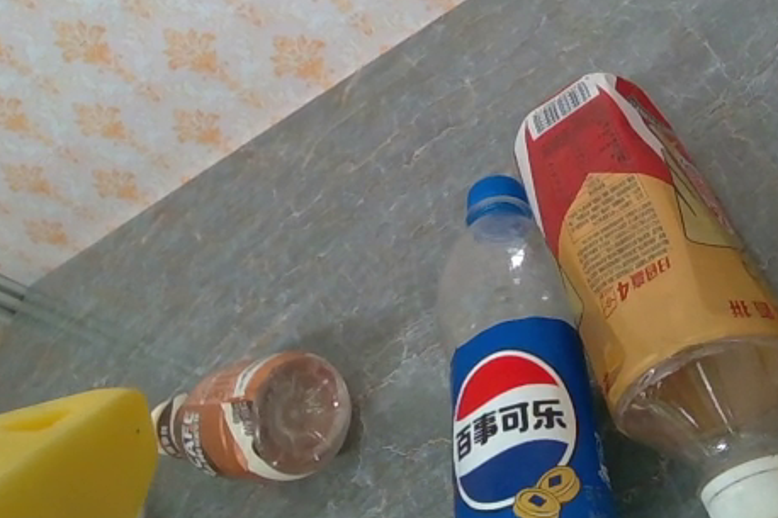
Hauling the brown bottle near x=255, y=418 over to the blue Pepsi bottle near x=525, y=415, which side of the brown bottle near x=255, y=418 is the trailing side, left or right?
left
For someone facing the lens head-on, which arm, left or right, could reach the brown bottle near x=255, y=418 without crossing their body?
right
